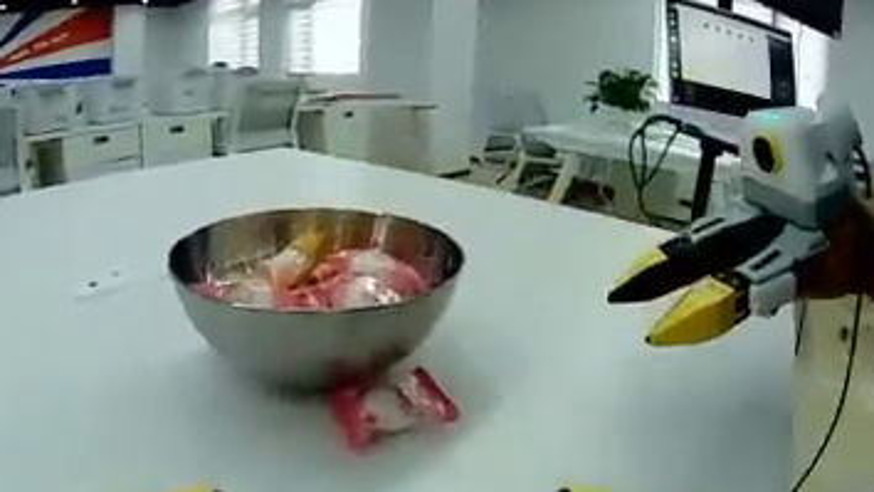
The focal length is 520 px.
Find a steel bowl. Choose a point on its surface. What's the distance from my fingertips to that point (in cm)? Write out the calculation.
Where the fingertips would meet: at (382, 448), depth ≈ 12.4 cm
Steel bowl: at (295, 349), depth ≈ 27.5 cm
Ahead = object depth - fingertip depth = 27.5 - 12.4 = 15.1 cm
Right of the fingertips ≈ -5.0 cm
Down from the fingertips ≈ 0.5 cm
Straight-line distance = √(ahead² + right² + down²) = √(15.1² + (-5.0)² + 0.5²) = 15.9 cm
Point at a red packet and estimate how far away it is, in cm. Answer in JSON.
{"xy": [371, 411], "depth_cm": 29.9}
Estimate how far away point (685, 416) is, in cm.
31.3
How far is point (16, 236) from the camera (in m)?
0.610
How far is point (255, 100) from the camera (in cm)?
267.6
